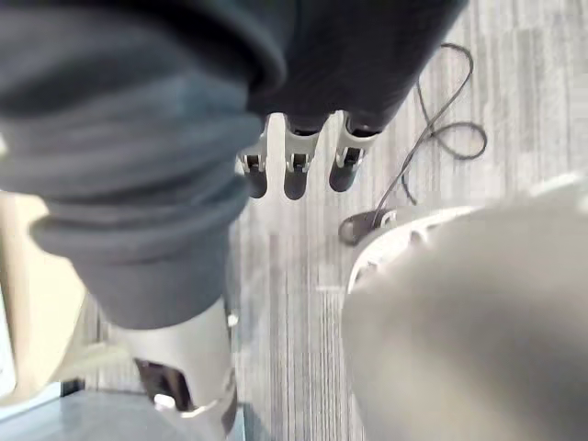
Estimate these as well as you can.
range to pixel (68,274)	28cm
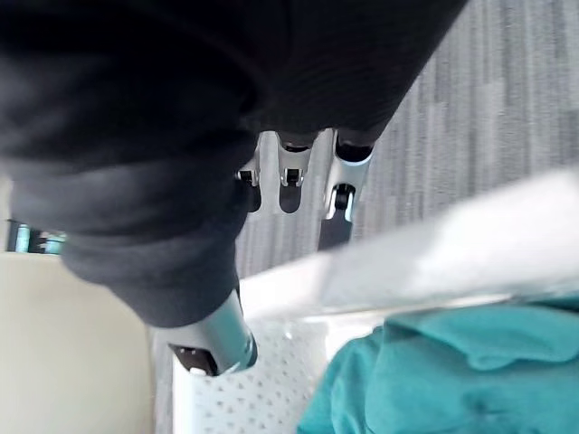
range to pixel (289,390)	22cm
